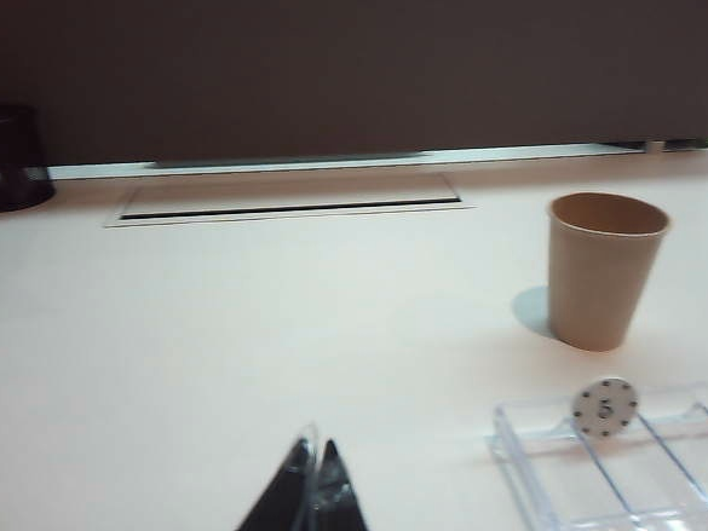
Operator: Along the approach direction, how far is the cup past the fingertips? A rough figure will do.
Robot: 223mm.
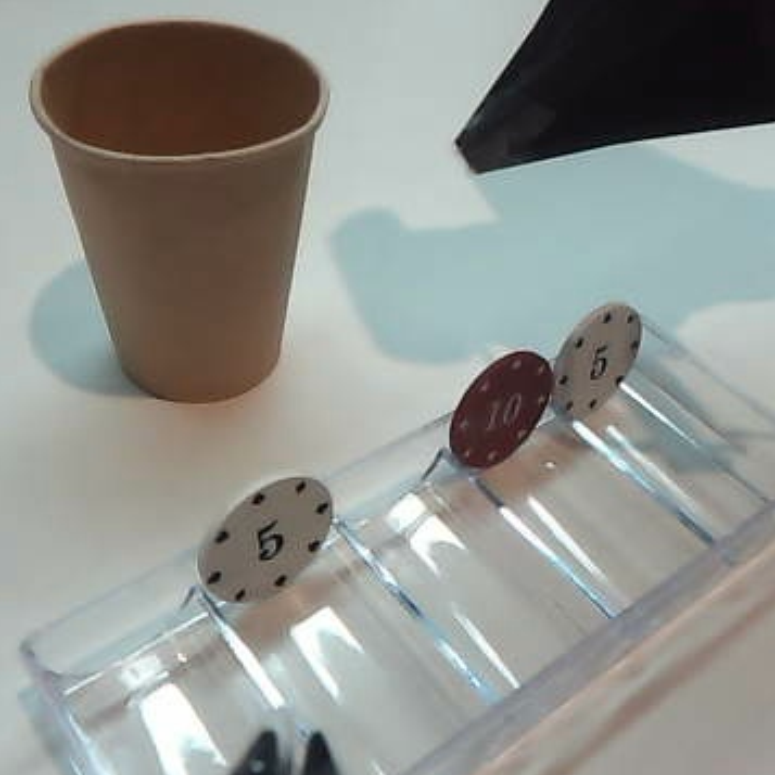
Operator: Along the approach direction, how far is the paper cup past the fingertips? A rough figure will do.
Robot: 171mm.
